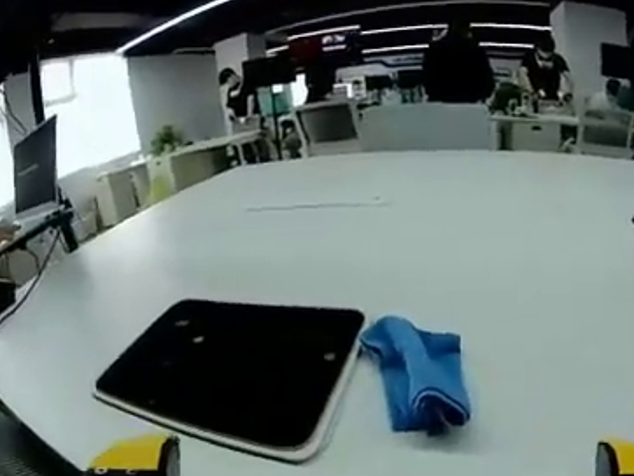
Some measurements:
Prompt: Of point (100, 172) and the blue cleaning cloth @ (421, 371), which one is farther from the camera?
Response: Point (100, 172)

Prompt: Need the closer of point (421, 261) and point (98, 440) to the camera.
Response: Point (98, 440)

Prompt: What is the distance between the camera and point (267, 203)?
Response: 79 centimeters

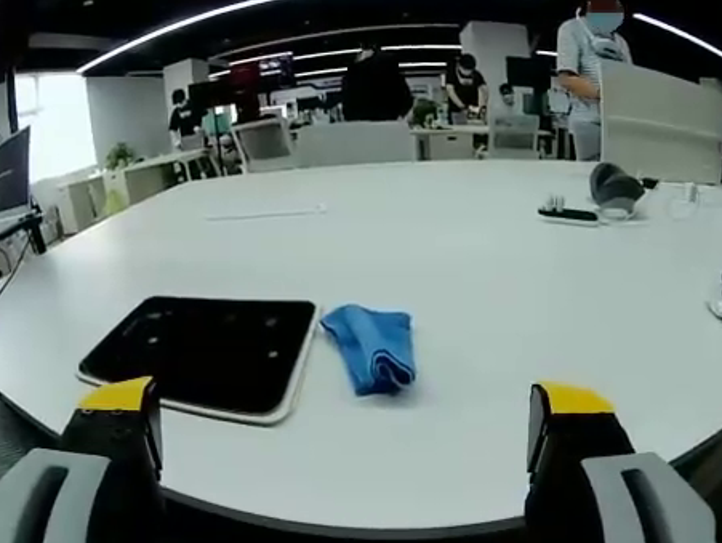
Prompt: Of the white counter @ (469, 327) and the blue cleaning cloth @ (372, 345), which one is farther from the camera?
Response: The white counter

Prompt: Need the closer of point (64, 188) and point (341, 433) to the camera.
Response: Point (341, 433)

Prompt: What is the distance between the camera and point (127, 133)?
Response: 470 centimeters

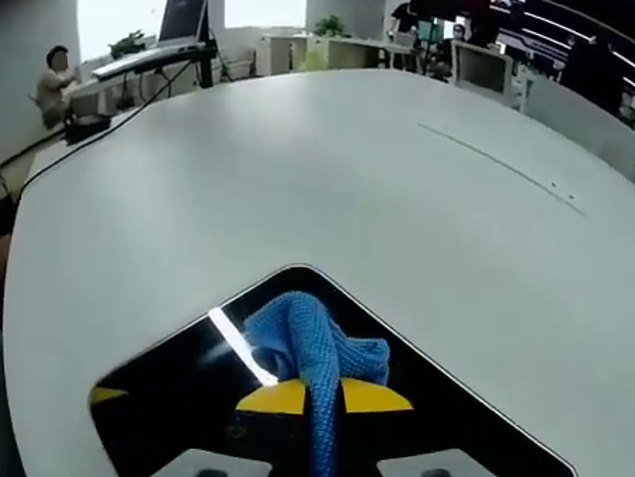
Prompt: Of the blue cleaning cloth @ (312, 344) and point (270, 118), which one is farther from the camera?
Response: Point (270, 118)

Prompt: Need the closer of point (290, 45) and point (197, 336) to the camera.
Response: Point (197, 336)

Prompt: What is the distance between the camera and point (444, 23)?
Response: 306 centimeters

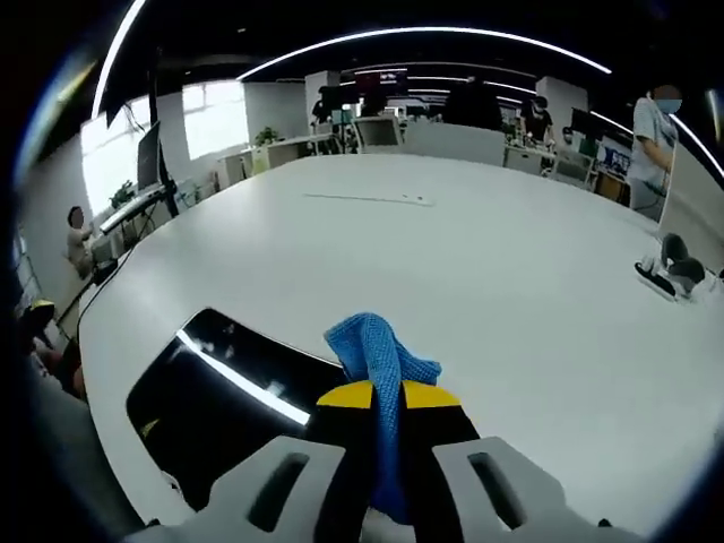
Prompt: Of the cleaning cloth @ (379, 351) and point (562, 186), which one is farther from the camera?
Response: Point (562, 186)

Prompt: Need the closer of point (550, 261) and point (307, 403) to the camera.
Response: Point (307, 403)

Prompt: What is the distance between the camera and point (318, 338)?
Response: 18 centimeters

